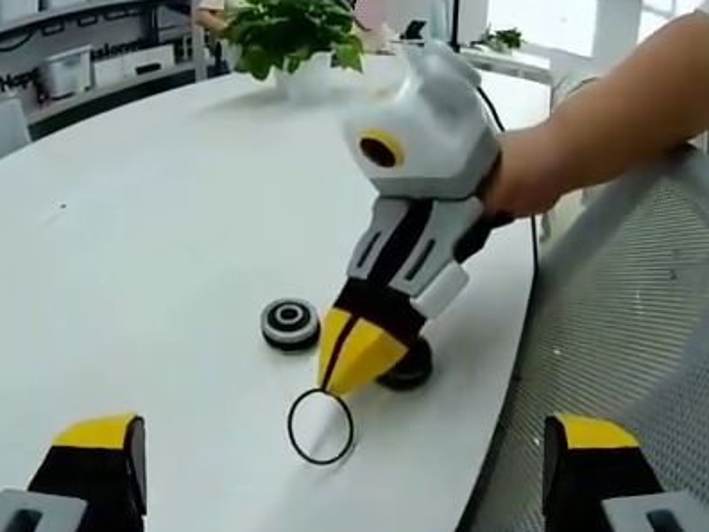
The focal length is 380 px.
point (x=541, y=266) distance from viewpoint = 368 mm.
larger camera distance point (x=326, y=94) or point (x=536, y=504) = Point (x=326, y=94).
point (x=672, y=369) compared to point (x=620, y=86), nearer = Point (x=672, y=369).
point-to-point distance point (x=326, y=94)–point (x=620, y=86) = 826 mm.
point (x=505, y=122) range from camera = 791 mm.
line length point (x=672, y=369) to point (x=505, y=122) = 765 mm.
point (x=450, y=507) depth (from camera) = 176 mm.
